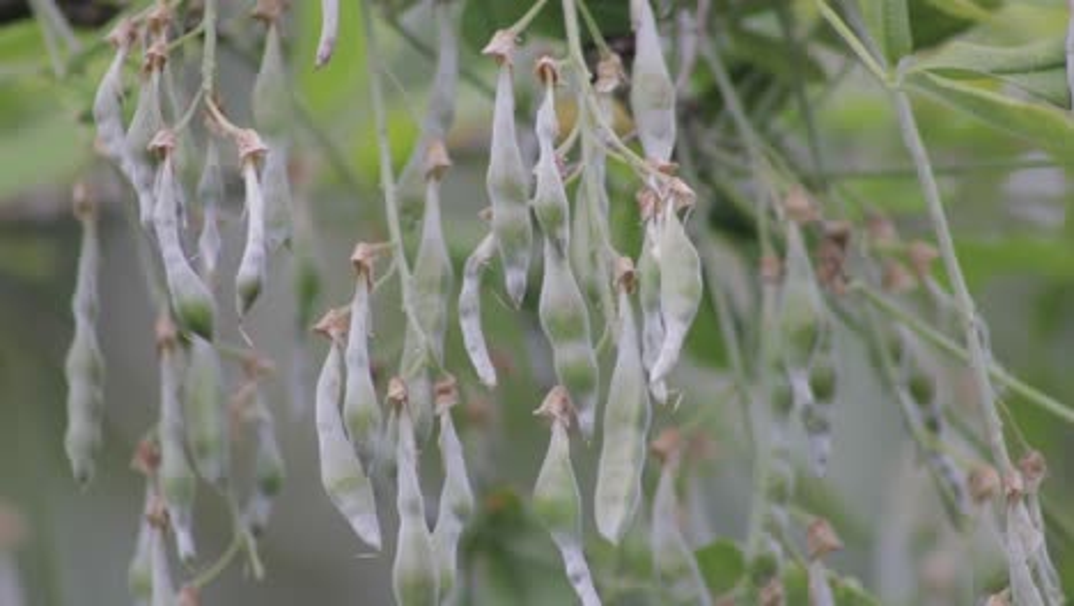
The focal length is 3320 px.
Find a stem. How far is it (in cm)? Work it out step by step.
Location: (958, 283)
Edge pixels: (898, 90), (1008, 467)
Size in the image = √((1008 - 898)² + (467 - 90)²) = 393 px
Actual size ≈ 7.2 cm
Depth = focal length × actual size / size in the image = 3320 × 7.2 / 393 = 60.8 cm
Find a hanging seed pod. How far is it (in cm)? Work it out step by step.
Location: (86, 352)
Edge pixels: (81, 483), (83, 189)
Size in the image = √((83 - 81)² + (483 - 189)²) = 294 px
Actual size ≈ 6.0 cm
Depth = focal length × actual size / size in the image = 3320 × 6.0 / 294 = 67.8 cm
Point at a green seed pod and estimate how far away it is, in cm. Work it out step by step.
Location: (623, 434)
Edge pixels: (616, 542), (632, 278)
Size in the image = √((632 - 616)² + (542 - 278)²) = 264 px
Actual size ≈ 4.6 cm
Depth = focal length × actual size / size in the image = 3320 × 4.6 / 264 = 57.8 cm
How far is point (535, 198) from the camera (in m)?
0.58
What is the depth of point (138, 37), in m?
0.63
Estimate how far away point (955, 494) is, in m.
0.68
